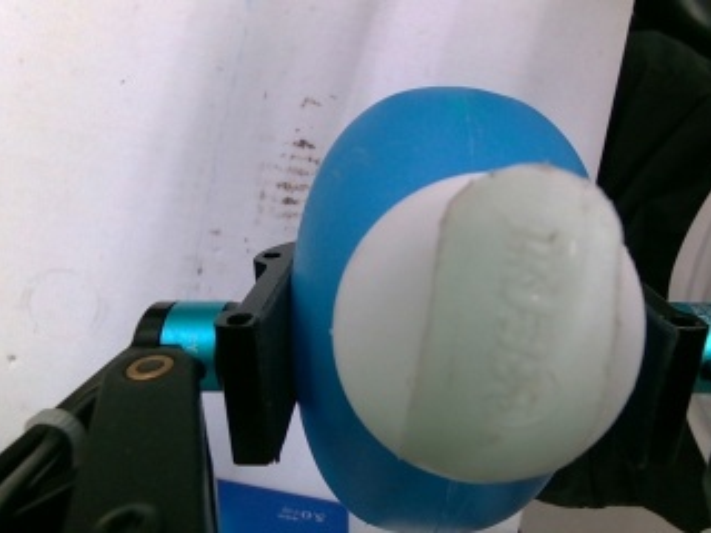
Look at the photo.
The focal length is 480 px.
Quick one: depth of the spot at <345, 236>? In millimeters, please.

Approximately 81 millimeters.

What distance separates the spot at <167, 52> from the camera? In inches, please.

The depth is 14.9 inches.

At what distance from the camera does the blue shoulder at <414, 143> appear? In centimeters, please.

The camera is 8.2 centimeters from the blue shoulder at <414, 143>.

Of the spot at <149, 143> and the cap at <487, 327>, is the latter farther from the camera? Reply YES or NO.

NO

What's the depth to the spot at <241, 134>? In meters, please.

Roughly 0.380 meters from the viewpoint.

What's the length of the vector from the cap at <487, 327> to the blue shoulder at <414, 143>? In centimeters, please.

roughly 3.7 centimeters

